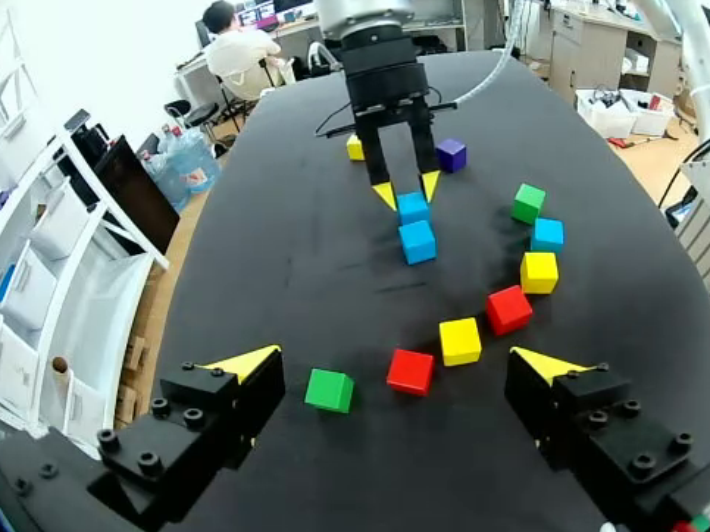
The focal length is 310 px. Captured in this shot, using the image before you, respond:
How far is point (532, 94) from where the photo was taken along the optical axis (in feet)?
1.526

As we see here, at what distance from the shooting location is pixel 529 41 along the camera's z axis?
175.2 centimetres

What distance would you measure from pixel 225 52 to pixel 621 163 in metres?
2.102

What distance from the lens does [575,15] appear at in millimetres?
1007

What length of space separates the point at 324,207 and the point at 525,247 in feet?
0.838

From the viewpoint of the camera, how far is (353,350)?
28.3 centimetres

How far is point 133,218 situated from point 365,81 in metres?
1.759

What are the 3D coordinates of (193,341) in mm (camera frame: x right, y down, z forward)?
(-196, 93, 330)

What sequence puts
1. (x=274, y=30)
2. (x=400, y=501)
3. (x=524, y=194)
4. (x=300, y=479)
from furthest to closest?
(x=274, y=30), (x=524, y=194), (x=300, y=479), (x=400, y=501)

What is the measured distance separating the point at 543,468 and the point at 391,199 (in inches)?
11.90

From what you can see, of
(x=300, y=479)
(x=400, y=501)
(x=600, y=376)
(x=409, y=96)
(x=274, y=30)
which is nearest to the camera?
(x=600, y=376)

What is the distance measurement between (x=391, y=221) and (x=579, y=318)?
0.236 metres

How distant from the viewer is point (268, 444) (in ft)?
0.804

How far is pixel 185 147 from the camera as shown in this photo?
1.704 m

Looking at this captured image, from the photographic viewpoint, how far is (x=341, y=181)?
427 millimetres

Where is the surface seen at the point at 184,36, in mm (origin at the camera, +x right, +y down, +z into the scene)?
(-1806, -2183, 2085)

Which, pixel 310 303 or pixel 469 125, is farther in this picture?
pixel 469 125

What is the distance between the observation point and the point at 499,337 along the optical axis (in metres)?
0.252

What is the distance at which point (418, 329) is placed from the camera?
278 millimetres

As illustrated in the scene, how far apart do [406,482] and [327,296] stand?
0.199 meters

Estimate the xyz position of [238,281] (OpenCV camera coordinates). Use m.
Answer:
(-0.145, 0.021, 0.366)

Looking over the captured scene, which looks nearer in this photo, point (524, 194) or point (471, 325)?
point (471, 325)

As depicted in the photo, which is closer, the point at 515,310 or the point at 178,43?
the point at 515,310
